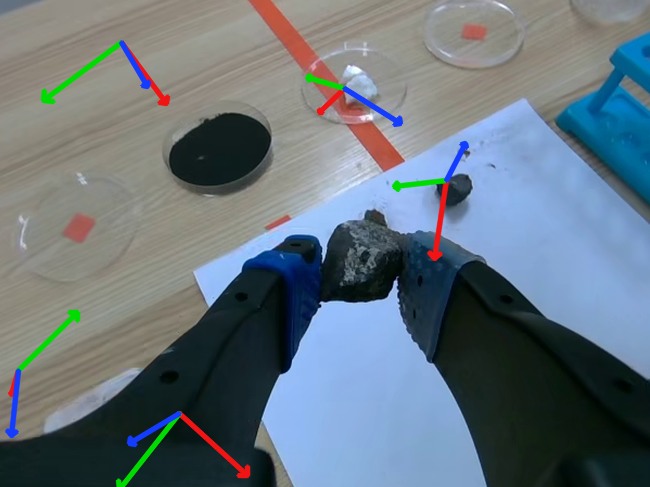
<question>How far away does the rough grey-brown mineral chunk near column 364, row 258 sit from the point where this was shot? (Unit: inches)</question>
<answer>About 4.8 in from the camera.</answer>
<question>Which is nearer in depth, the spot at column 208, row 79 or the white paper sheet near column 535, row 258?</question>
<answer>The nearer one is the white paper sheet near column 535, row 258.</answer>
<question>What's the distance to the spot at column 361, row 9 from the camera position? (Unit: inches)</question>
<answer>The depth is 16.7 in.</answer>
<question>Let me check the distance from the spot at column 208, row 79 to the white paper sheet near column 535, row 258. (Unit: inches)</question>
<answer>They're about 12.2 in apart.</answer>
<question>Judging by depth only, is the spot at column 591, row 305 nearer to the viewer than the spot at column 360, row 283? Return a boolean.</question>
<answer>false</answer>
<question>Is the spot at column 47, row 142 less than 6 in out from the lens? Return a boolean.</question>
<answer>false</answer>
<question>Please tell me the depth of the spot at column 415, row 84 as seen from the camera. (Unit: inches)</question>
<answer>I'd estimate 14.7 in.</answer>
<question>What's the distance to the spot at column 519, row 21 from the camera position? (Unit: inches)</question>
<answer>It's 15.9 in away.</answer>
